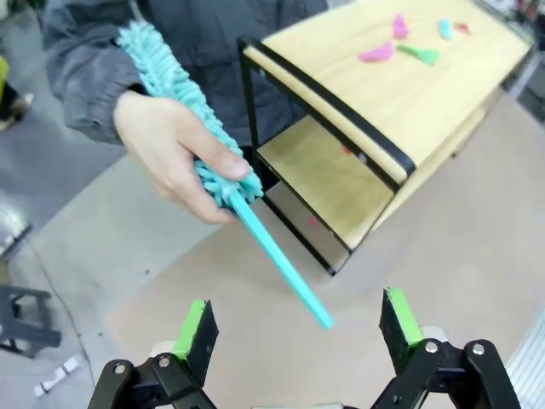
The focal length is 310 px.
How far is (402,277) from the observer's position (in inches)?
20.78

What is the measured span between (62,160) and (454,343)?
7.473 feet

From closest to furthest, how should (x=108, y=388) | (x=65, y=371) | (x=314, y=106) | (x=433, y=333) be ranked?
(x=108, y=388)
(x=433, y=333)
(x=314, y=106)
(x=65, y=371)

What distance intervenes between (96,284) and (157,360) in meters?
1.66

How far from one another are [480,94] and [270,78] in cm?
22.3

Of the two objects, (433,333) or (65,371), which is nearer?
(433,333)

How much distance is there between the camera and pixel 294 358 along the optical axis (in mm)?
478

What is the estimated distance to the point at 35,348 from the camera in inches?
48.37

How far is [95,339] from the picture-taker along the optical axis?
1.30m

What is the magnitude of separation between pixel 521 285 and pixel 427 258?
252 millimetres

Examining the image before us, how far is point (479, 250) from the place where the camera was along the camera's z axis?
540 millimetres

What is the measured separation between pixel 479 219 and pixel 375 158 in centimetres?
49.4

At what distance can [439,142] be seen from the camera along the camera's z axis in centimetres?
23.7

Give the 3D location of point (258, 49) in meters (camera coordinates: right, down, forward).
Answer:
(-0.018, -0.158, 0.277)

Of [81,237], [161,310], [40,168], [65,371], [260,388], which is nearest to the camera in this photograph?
[260,388]

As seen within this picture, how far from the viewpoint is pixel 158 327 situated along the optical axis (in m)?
0.50

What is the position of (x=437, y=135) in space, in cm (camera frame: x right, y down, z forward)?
(13.9, -6.5, 23.9)

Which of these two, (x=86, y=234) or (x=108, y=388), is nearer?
(x=108, y=388)

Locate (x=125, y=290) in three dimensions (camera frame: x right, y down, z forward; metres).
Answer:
(-0.771, 0.407, 1.413)

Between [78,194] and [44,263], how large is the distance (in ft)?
1.58

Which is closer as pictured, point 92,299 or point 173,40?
point 173,40

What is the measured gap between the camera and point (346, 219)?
402mm

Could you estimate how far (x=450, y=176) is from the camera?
608mm
